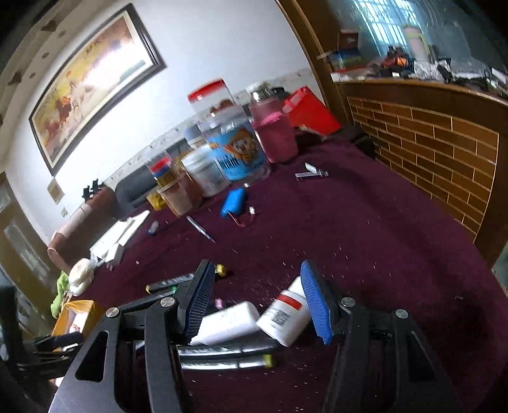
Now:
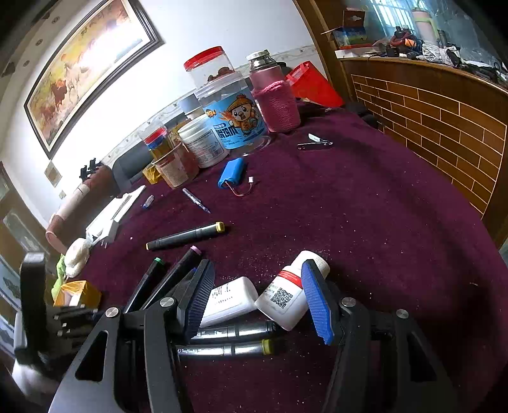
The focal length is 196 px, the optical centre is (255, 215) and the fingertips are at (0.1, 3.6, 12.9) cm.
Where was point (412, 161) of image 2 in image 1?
[401, 189]
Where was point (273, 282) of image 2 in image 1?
[272, 305]
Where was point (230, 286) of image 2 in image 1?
[234, 309]
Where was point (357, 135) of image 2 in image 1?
[350, 164]
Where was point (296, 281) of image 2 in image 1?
[293, 304]
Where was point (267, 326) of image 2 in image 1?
[268, 344]
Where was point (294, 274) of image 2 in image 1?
[291, 298]
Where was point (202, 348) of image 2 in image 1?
[209, 363]
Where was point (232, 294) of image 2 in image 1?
[236, 316]
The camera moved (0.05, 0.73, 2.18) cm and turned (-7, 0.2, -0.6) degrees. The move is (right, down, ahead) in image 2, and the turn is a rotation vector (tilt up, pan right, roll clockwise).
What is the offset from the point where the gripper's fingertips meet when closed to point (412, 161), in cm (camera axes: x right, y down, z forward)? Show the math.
Same point in image 1: (401, 189)
Lens distortion: too large to triangulate
Depth ≈ 17.3 cm
Right of the camera ≈ 19.0 cm
Down from the camera ≈ -6.4 cm
Offset = (right, down, depth) − fingertips = (19.0, -6.4, 17.3) − (0.1, 3.6, 12.9) = (18.9, -10.0, 4.4) cm
Between the fingers? no
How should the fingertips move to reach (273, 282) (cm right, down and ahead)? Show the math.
Same point in image 1: (272, 305)
Lens distortion: small
Without the rotation = (272, 305) rotated by (7, -0.2, 0.6) degrees = (270, 278)
Parallax in y = 278 − 282 = -4 px, too small to triangulate
Depth ≈ 13.3 cm
Right of the camera ≈ 1.3 cm
Down from the camera ≈ 4.8 cm
Offset = (right, down, depth) − fingertips = (1.3, 4.8, 13.3) − (0.1, 3.6, 12.9) = (1.2, 1.2, 0.4) cm
Between the fingers? maybe
